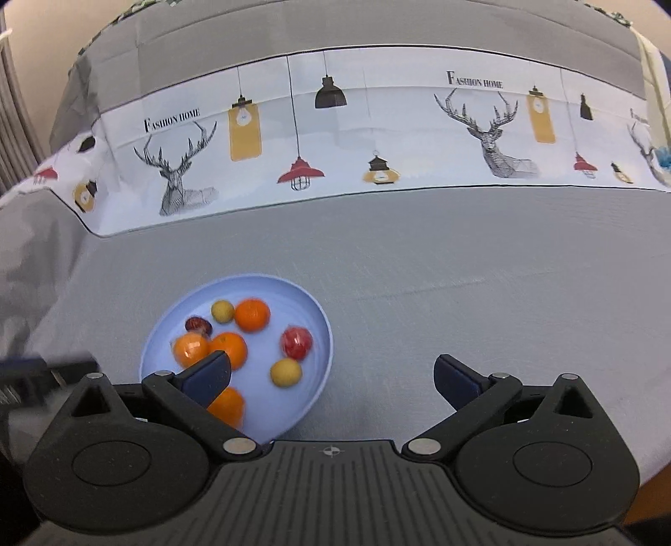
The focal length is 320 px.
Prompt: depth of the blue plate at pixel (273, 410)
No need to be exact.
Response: 26 centimetres

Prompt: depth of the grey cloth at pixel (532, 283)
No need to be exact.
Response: 33 centimetres

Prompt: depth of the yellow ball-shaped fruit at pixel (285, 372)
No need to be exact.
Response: 27 centimetres

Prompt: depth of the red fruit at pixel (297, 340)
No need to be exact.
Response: 28 centimetres

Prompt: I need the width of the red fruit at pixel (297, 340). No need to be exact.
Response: 3 centimetres

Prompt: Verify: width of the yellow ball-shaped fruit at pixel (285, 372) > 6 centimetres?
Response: no

